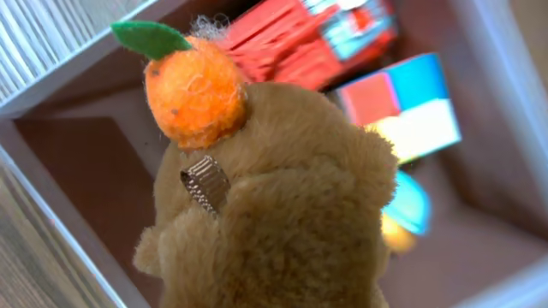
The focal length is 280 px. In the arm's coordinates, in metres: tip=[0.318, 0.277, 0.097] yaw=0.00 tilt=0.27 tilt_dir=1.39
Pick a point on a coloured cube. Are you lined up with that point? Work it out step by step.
Coloured cube: pixel (403, 103)
Going straight down, the gripper lands at: (267, 206)
Offset right in the image ≈ 0.072 m
Offset up in the image ≈ 0.053 m
Image right, in the arm's axes = (cos(yaw), sin(yaw)) = (cos(0.00), sin(0.00)) = (1.000, 0.000)
Image up, in the arm's axes = (-sin(yaw), cos(yaw)) = (0.000, 1.000)
Move = offset right × image right + offset up × image up = 0.072 × (1.000, 0.000) + 0.053 × (0.000, 1.000) = (0.072, 0.053) m
Goal = tip + move = (0.318, 0.277) + (0.072, 0.053) = (0.390, 0.330) m
Length of the move = √(0.072² + 0.053²) = 0.089 m
Lined up (within 0.02 m)? 0.089 ≥ 0.02, so no
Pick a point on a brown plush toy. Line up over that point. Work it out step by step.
Brown plush toy: pixel (283, 214)
Going straight down, the gripper lands at: (267, 206)
Offset right in the image ≈ 0.002 m
Offset up in the image ≈ 0.026 m (measured in the arm's xy plane; from this camera angle, the point appears below the landing spot)
Image right, in the arm's axes = (cos(yaw), sin(yaw)) = (cos(0.00), sin(0.00)) = (1.000, 0.000)
Image up, in the arm's axes = (-sin(yaw), cos(yaw)) = (0.000, 1.000)
Move = offset right × image right + offset up × image up = 0.002 × (1.000, 0.000) + 0.026 × (0.000, 1.000) = (0.002, 0.026) m
Goal = tip + move = (0.318, 0.277) + (0.002, 0.026) = (0.320, 0.303) m
Length of the move = √(0.002² + 0.026²) = 0.026 m
Already lined up (within 0.02 m)? 0.026 ≥ 0.02, so no
